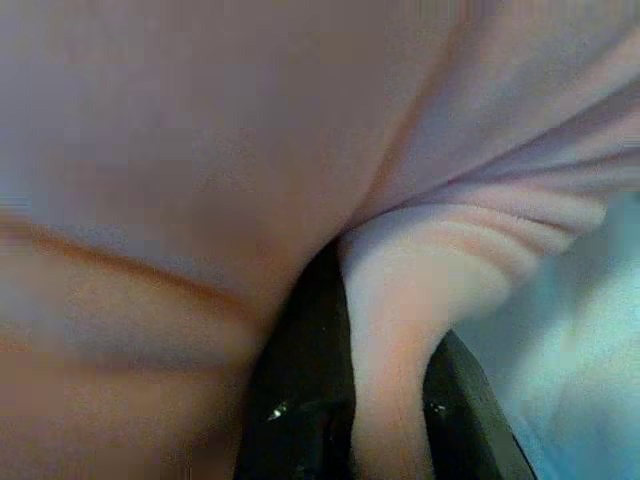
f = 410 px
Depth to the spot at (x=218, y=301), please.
6.4 centimetres

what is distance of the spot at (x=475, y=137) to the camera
7.5 centimetres

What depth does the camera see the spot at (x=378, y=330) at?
6.2 centimetres

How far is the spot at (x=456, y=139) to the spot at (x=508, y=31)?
1.9 centimetres

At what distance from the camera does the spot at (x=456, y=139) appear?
7.5 centimetres

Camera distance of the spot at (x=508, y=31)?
6.5 centimetres

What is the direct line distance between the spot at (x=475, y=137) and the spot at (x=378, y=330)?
4.1 centimetres

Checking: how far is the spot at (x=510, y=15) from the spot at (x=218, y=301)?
6.4 centimetres

